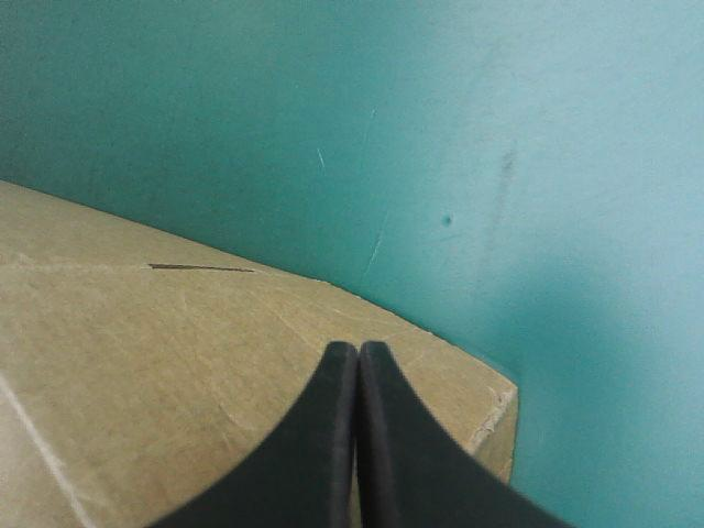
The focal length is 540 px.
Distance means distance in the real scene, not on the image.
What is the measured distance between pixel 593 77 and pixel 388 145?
93mm

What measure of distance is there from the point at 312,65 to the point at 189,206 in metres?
0.10

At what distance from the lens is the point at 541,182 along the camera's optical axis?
23.8 cm

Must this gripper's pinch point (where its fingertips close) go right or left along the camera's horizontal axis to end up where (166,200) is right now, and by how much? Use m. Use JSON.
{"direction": "left", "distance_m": 0.108}

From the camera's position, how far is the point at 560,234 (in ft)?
0.77

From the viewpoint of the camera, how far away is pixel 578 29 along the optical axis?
0.772 feet

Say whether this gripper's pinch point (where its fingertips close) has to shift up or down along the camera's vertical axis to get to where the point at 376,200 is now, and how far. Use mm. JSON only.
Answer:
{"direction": "up", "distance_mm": 51}

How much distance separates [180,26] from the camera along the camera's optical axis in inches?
12.48

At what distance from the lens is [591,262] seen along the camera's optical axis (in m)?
0.23

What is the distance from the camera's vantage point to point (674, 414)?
21.5cm

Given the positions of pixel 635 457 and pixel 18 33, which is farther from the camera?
pixel 18 33

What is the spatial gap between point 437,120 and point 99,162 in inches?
8.25

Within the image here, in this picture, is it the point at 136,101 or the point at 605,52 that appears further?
the point at 136,101

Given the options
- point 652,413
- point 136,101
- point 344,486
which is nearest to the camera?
point 344,486

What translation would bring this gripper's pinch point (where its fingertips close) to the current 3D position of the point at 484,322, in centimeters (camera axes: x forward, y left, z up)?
(12.2, -5.9, -0.6)

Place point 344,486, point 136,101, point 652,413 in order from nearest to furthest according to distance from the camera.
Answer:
point 344,486
point 652,413
point 136,101

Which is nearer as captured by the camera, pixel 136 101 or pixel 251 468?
pixel 251 468

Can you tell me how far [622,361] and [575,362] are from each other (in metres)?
0.02

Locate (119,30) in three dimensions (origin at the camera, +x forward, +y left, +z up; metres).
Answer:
(0.333, 0.140, 0.126)

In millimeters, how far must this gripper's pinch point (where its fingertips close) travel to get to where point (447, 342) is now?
136

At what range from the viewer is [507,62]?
0.807 ft

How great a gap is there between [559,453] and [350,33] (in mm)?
218

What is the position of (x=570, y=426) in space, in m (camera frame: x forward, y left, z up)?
(0.229, -0.092, -0.079)

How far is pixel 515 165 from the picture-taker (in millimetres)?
243

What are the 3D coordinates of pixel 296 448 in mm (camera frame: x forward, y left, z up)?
(77, 8, -30)

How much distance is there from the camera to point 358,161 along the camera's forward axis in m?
0.27

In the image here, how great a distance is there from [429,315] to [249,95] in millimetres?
153
